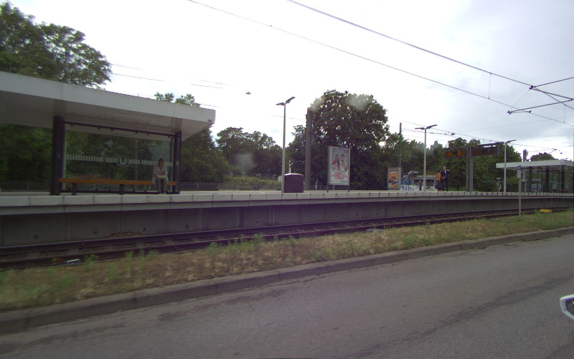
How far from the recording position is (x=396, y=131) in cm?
4745

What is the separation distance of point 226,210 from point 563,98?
19015 millimetres

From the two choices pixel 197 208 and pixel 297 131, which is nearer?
pixel 197 208

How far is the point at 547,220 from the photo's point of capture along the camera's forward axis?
10.5 metres

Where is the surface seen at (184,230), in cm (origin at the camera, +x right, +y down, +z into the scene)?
(-321, 143, 900)

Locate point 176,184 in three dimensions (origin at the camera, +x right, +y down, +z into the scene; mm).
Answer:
(-3923, 84, 10225)

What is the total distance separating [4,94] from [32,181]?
2430 cm

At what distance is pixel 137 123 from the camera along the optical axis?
387 inches

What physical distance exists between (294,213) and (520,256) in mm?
6844

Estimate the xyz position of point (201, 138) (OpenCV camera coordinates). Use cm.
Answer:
(-1566, -735, 5286)

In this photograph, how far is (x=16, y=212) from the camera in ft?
21.5

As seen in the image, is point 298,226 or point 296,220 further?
point 296,220

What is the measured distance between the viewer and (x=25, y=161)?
2457 centimetres

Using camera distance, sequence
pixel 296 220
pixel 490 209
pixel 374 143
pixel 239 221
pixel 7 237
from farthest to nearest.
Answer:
pixel 374 143 → pixel 490 209 → pixel 296 220 → pixel 239 221 → pixel 7 237

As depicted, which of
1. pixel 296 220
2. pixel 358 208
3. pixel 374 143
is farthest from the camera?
pixel 374 143

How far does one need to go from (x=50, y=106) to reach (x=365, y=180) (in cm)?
3878

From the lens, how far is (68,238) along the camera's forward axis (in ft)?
24.7

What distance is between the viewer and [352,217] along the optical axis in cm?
1267

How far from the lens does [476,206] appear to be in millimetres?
18258

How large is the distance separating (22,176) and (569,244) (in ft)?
114

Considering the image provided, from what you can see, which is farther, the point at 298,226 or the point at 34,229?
the point at 298,226

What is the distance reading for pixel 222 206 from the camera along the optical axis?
9.74 metres

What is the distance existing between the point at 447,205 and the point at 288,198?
10899mm
